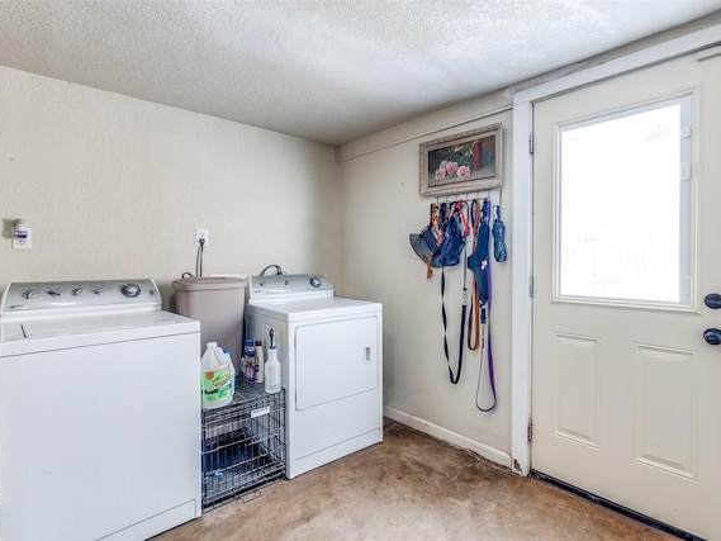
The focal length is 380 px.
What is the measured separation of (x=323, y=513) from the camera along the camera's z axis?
1786 mm

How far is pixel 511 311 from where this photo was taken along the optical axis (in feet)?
7.04

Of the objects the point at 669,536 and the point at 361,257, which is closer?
the point at 669,536

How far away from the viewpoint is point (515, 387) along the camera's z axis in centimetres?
212

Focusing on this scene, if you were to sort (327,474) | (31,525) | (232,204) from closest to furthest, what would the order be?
1. (31,525)
2. (327,474)
3. (232,204)

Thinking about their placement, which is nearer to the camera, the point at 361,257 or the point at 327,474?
the point at 327,474

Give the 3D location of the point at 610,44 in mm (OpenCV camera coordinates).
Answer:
(1118, -1010, 1704)

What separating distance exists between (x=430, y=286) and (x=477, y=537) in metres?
1.40

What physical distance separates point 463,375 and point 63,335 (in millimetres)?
2041

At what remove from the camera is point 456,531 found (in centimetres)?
166

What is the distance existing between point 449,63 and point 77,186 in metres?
2.08

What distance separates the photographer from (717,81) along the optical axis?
1.49 meters

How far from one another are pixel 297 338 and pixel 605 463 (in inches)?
63.9

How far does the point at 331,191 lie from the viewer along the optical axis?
10.7 ft

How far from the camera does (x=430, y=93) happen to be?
2234 millimetres

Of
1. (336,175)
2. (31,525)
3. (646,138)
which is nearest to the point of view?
(31,525)

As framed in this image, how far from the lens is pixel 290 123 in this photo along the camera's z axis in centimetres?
272

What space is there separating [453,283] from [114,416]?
1879 mm

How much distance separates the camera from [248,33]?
5.37 ft

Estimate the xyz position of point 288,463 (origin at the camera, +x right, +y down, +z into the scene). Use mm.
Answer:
(-386, 1033, 2069)

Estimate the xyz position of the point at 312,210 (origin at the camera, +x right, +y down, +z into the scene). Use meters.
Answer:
(-0.39, -0.49, 3.14)

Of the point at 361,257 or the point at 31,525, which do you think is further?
the point at 361,257

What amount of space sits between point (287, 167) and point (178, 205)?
87 cm
